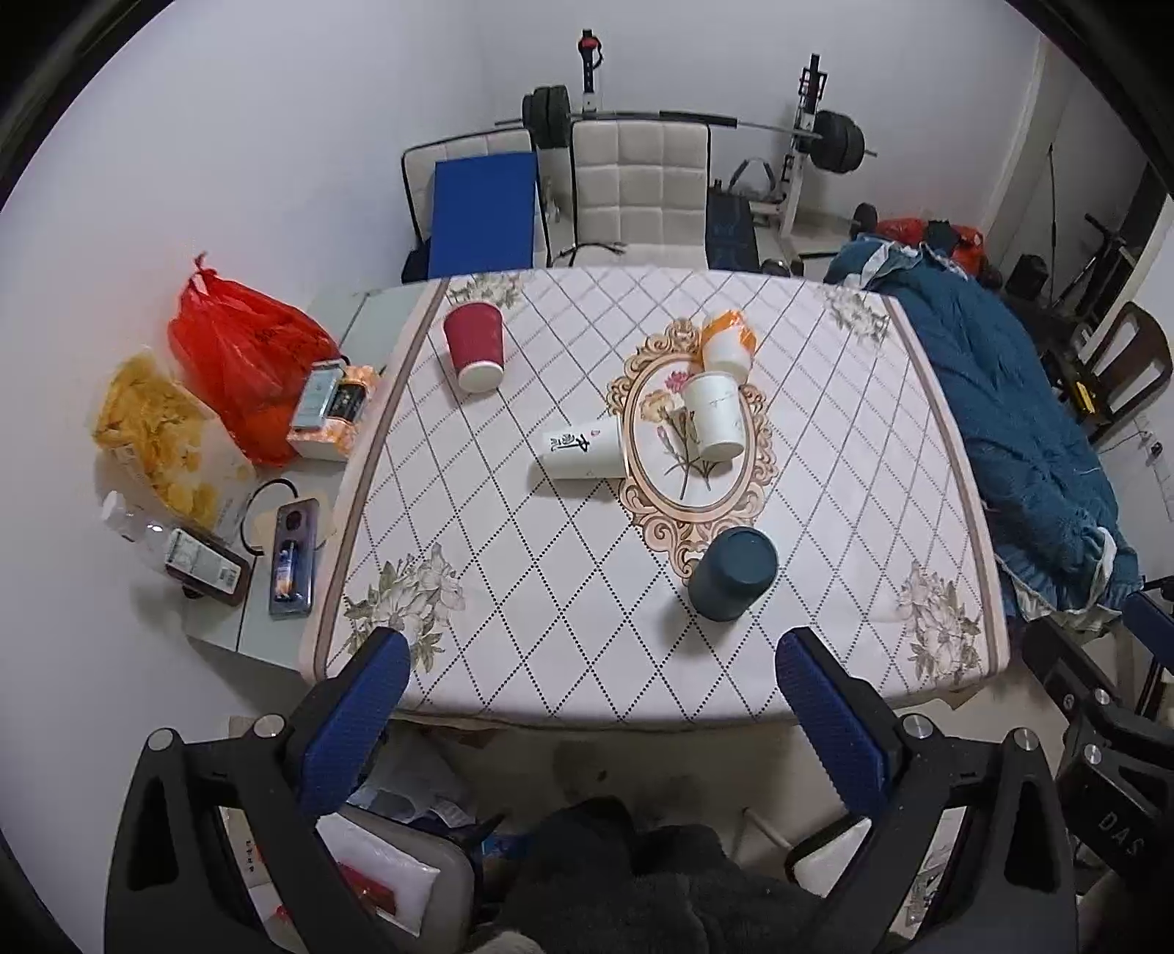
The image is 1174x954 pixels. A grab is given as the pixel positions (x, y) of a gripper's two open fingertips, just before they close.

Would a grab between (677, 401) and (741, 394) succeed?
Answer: Yes

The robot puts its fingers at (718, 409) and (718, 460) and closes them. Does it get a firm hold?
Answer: No

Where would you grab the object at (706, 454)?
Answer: [[682, 418], [747, 418]]

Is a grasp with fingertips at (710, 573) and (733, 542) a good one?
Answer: No

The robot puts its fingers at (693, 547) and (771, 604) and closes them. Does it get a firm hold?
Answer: Yes

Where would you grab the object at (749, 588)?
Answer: [[699, 541], [773, 599]]

